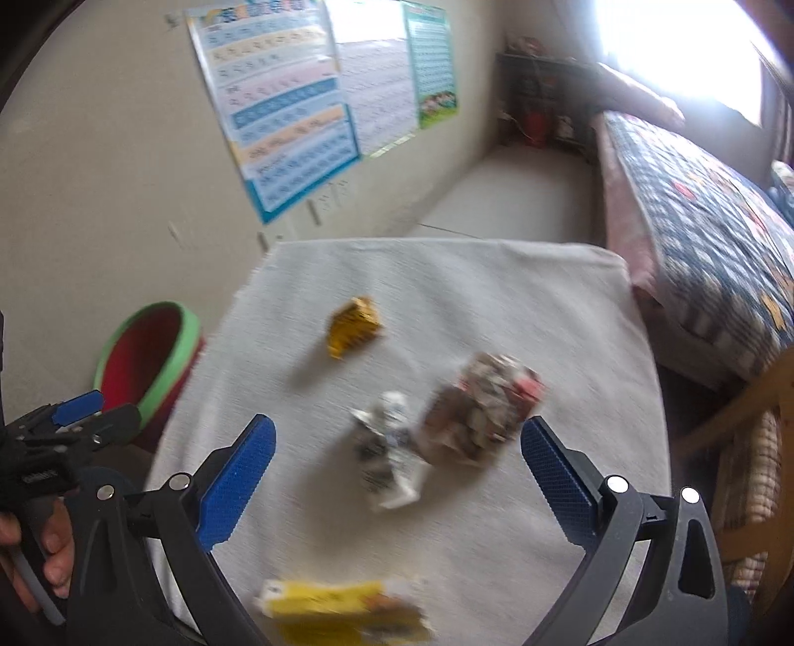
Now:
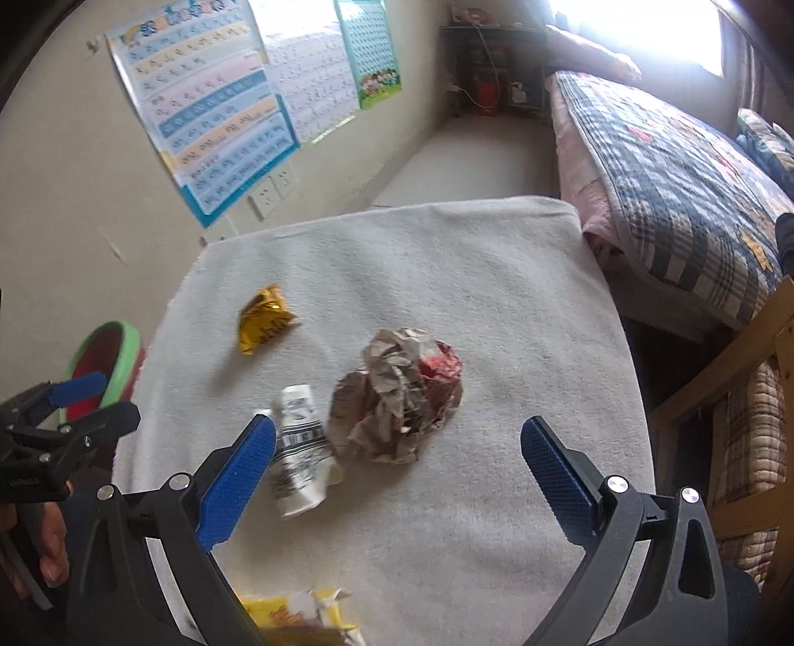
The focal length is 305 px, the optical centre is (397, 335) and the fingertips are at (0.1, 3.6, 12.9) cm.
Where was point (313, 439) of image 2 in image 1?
[407, 441]
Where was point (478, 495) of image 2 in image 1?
[538, 497]
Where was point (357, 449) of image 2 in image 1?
[444, 453]
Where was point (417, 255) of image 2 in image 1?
[492, 287]
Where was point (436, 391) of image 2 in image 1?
[525, 409]
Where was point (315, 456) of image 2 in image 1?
[407, 456]
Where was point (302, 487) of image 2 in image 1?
[402, 482]
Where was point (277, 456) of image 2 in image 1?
[378, 454]
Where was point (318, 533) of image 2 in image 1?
[397, 526]
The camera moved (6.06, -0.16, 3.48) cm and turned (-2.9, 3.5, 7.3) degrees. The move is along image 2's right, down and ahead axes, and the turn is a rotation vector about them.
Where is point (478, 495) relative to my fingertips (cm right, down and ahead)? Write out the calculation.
In image 1: (538, 497)
Lens distortion: too large to triangulate
Estimated depth: about 17.7 cm
Right of the camera: about 5.3 cm
Down from the camera: about 10.6 cm
Offset = (right, down, depth) - fingertips = (5.3, 10.6, 17.7) - (0.1, 3.6, 12.9) = (5.2, 7.0, 4.8) cm
Between the fingers? no
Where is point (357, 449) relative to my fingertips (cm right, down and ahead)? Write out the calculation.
In image 1: (444, 453)
Lens distortion: too large to triangulate
Estimated depth: about 20.0 cm
Right of the camera: about -2.8 cm
Down from the camera: about 7.9 cm
Offset = (right, down, depth) - fingertips = (-2.8, 7.9, 20.0) - (0.1, 3.6, 12.9) = (-2.9, 4.3, 7.1) cm
Between the fingers? no
